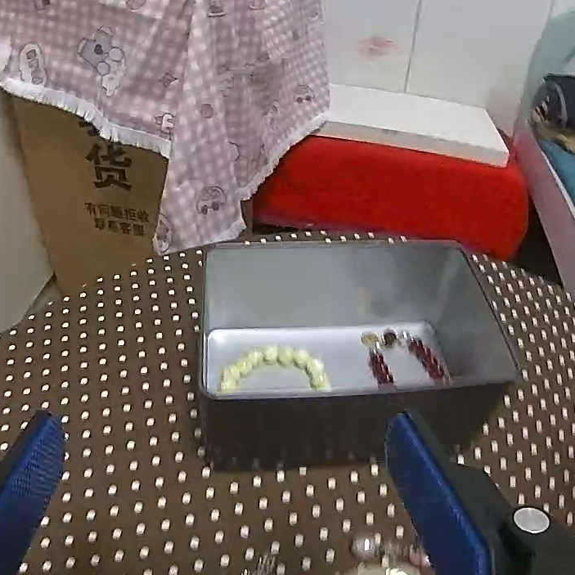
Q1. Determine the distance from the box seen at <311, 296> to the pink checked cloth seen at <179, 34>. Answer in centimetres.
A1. 60.5 cm

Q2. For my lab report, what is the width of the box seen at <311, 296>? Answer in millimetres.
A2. 113 mm

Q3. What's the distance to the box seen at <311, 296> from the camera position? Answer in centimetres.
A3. 28.4 cm

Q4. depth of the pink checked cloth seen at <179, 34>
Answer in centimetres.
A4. 72.2 cm

